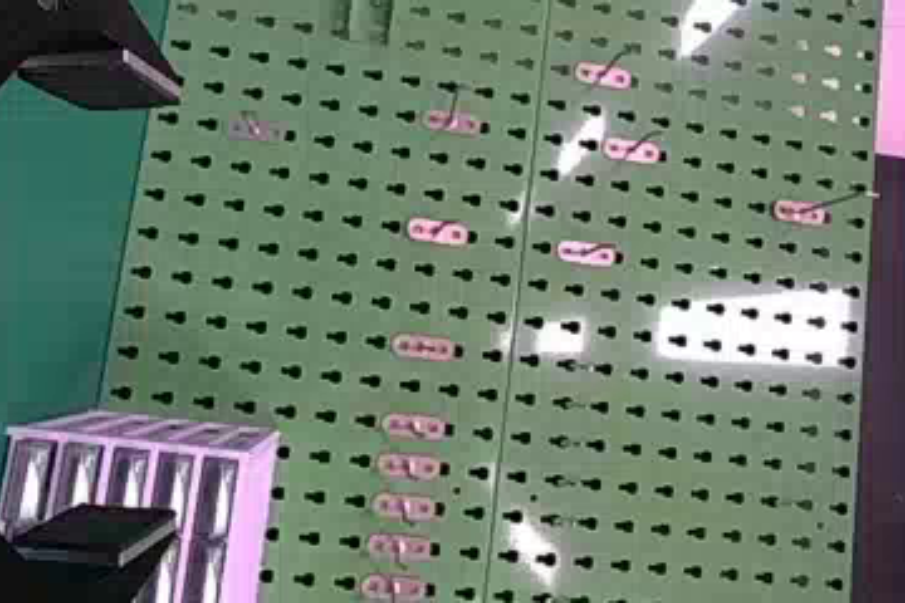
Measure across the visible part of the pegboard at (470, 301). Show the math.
Actual size: about 99.2 cm
Edge pixels: (119, 301), (863, 301)
Apparent size = 863 - 119 = 744 px
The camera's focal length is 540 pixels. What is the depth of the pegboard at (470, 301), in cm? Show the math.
Distance from the camera = focal length * actual size / apparent size = 540 * 99.2 / 744 = 72.0 cm
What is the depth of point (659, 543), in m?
0.705
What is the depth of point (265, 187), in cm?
69.2
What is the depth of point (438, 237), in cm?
70.3
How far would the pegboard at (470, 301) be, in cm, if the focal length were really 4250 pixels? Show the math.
Distance from the camera = focal length * actual size / apparent size = 4250 * 99.2 / 744 = 566.7 cm
